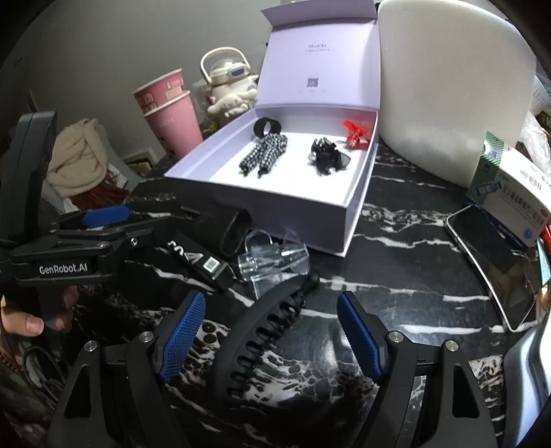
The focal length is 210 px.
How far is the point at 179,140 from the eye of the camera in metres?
0.288

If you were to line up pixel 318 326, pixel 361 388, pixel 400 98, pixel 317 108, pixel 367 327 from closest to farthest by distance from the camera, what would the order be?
pixel 367 327 < pixel 361 388 < pixel 318 326 < pixel 400 98 < pixel 317 108

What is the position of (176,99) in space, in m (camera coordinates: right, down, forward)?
(-0.139, -0.199, 0.241)

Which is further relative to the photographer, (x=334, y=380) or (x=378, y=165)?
(x=378, y=165)

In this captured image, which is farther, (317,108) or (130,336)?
(317,108)

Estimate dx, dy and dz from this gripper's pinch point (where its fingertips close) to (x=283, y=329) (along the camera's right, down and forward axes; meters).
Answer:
(0.008, 0.035, 0.019)

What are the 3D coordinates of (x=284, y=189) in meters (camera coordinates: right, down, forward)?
(0.016, -0.055, 0.251)

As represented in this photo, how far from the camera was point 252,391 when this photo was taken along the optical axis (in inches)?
4.86

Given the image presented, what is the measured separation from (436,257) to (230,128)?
0.333m

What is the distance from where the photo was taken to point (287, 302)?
147mm

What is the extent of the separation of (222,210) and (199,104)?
36.2 cm

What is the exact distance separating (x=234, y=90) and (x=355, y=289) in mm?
377

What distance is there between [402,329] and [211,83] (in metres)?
0.465

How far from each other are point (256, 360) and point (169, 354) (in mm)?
78

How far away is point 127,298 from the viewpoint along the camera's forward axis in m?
0.199

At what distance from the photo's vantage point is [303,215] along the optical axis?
0.166m

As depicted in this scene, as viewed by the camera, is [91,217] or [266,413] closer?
[266,413]

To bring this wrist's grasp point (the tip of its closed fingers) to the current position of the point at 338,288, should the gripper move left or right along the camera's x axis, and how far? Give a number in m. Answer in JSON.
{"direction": "right", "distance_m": 0.053}

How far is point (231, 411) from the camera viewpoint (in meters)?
0.114

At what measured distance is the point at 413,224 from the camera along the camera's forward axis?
0.597ft

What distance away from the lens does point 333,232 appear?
16.3 cm

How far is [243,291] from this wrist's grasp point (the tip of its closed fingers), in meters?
0.058

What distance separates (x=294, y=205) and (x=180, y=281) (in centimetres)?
13.7

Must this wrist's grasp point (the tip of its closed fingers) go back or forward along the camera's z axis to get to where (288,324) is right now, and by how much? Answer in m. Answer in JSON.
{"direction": "forward", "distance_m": 0.019}

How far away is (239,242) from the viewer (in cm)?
20.1

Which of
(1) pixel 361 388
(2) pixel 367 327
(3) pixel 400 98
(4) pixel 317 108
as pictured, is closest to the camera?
(2) pixel 367 327

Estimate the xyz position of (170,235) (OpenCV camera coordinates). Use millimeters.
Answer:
(-75, 1, 144)
